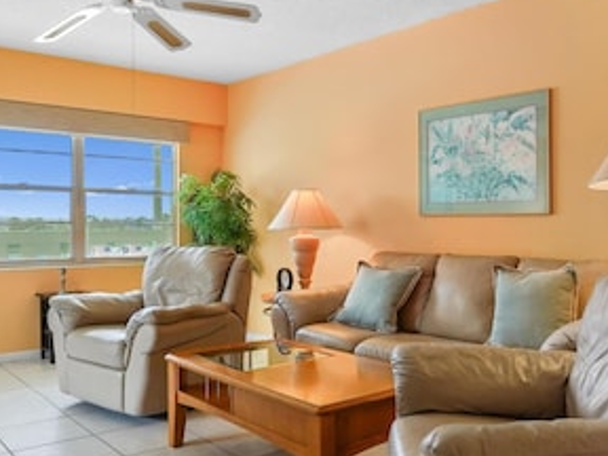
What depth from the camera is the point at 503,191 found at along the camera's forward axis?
3863 mm

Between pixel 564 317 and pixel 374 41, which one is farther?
pixel 374 41

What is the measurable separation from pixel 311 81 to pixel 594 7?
2386mm

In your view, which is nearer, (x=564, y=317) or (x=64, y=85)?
(x=564, y=317)

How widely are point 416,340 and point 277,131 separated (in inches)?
112

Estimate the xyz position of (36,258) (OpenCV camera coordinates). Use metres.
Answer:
(-2.21, 0.27, 5.32)

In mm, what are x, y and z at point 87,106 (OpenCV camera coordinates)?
(-1808, -999, 5483)

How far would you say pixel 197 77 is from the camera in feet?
19.8

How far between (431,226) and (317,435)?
95.8 inches

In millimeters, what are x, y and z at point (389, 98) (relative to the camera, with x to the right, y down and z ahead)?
(627, -924, 4628)

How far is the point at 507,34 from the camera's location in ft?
12.7

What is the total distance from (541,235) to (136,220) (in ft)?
12.2

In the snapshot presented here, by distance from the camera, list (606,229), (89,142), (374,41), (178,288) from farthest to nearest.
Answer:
(89,142), (374,41), (178,288), (606,229)

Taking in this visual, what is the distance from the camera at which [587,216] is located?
3449mm

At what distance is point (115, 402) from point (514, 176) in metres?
2.65

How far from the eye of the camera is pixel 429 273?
155 inches

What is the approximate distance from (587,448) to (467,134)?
3014mm

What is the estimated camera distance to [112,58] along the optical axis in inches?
213

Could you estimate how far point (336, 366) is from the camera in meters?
2.81

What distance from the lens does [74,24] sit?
11.0 feet

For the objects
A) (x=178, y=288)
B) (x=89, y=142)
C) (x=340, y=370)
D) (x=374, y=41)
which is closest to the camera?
(x=340, y=370)

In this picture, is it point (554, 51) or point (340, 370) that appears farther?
point (554, 51)

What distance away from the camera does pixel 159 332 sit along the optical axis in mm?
3267
